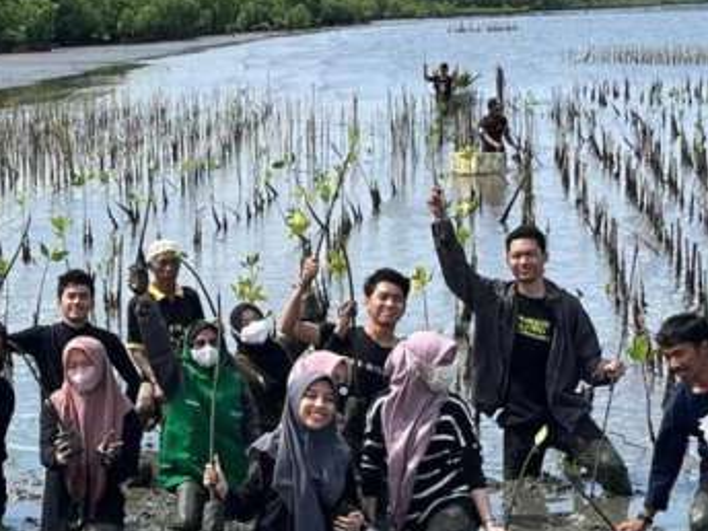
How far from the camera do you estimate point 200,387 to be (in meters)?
6.91

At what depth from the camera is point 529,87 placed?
38675mm

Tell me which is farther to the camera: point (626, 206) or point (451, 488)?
point (626, 206)

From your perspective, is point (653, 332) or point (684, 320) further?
point (653, 332)

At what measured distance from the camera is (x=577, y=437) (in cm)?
756

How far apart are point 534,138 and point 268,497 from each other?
70.8 feet

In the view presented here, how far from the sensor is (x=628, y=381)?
32.9ft

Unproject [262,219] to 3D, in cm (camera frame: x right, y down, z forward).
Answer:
(-109, -55, 1716)

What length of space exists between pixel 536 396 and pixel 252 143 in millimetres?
17387

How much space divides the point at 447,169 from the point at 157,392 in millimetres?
15995

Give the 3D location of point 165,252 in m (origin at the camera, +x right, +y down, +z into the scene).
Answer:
(-0.93, -0.07, 7.12)

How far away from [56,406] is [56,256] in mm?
3317

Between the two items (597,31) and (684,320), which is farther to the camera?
(597,31)

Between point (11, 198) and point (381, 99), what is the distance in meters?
18.1

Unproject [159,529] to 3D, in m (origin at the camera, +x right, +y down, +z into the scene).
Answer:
(-0.94, 1.28, 6.93)

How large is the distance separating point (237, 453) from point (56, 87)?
3193 cm

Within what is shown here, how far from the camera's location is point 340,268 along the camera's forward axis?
835 centimetres

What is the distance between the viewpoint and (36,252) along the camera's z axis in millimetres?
14644

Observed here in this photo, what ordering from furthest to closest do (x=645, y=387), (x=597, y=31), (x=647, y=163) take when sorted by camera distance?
1. (x=597, y=31)
2. (x=647, y=163)
3. (x=645, y=387)

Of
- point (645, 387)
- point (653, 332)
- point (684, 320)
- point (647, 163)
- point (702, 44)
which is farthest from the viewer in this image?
point (702, 44)

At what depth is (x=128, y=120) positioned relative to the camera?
77.5 ft

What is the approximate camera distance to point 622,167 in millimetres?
21698

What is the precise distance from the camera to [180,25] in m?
77.1
